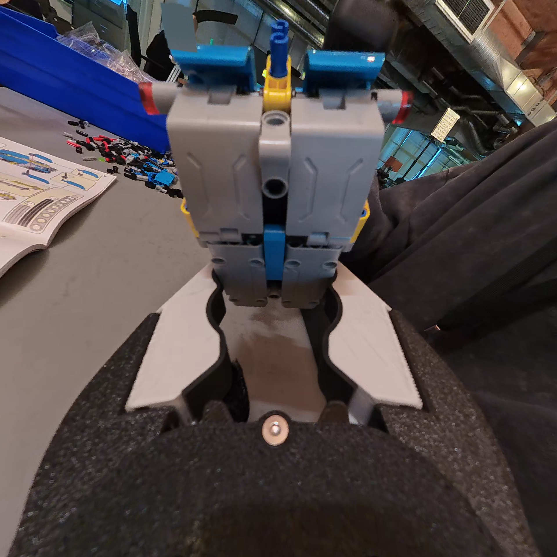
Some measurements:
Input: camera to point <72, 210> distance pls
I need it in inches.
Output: Approximately 8.9 in.
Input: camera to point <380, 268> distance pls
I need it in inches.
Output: Approximately 14.0 in.
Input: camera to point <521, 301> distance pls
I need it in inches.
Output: Approximately 8.4 in.
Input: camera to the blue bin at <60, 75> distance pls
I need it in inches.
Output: Approximately 15.6 in.
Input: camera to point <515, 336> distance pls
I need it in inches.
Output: Approximately 8.4 in.
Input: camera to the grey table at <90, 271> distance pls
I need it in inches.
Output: Approximately 7.9 in.
